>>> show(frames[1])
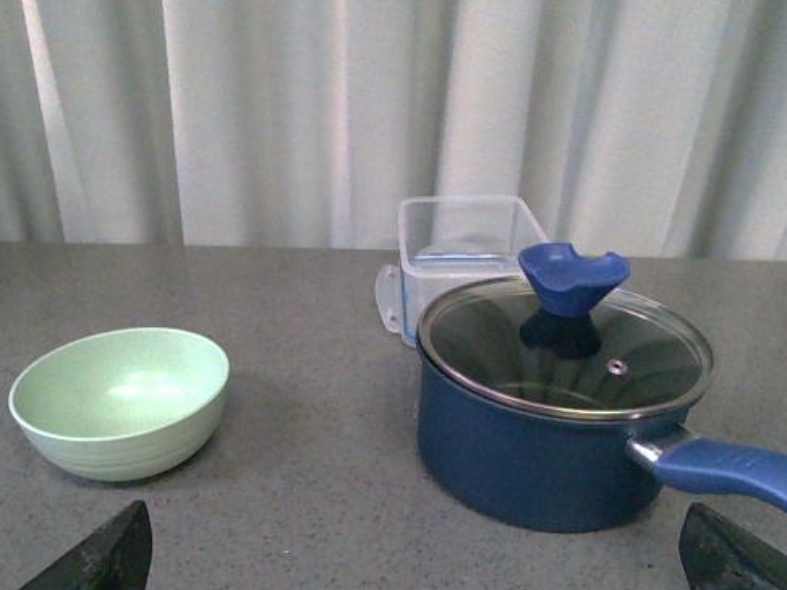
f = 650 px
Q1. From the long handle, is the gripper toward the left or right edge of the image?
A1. left

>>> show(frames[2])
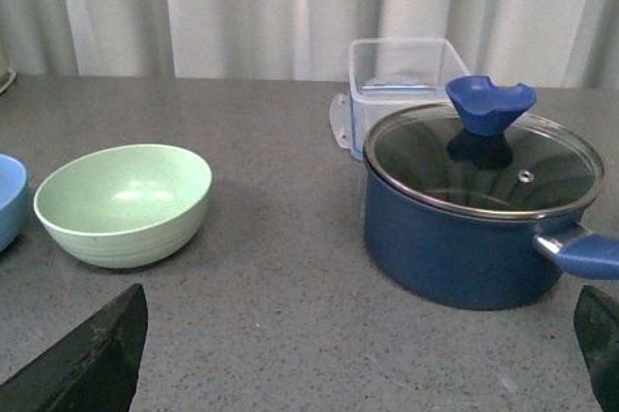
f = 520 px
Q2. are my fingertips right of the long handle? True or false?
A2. False.

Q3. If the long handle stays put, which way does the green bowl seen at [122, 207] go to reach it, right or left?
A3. right

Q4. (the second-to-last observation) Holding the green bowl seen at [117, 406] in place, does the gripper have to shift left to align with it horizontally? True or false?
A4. True.

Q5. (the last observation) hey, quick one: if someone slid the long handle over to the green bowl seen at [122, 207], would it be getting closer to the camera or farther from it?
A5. farther

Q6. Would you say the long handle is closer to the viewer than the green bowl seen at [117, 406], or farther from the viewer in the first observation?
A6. closer

